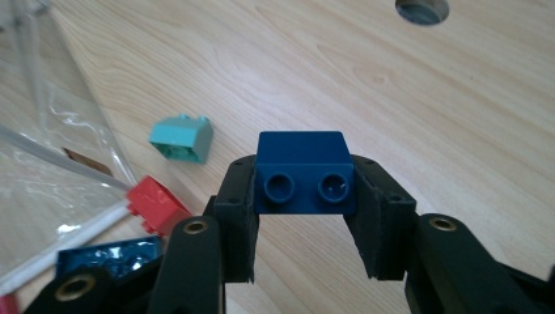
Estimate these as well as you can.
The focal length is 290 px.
point (304, 59) vs point (359, 220) closest: Point (359, 220)
point (323, 100) depth from viewpoint: 0.233 m
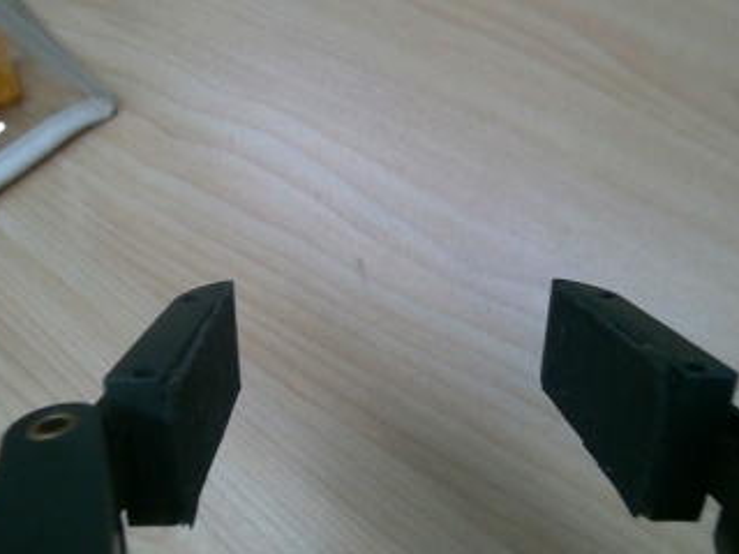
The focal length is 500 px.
point (287, 273) vs point (620, 414) closest: Point (620, 414)
point (162, 261) depth from viewpoint: 0.178 m
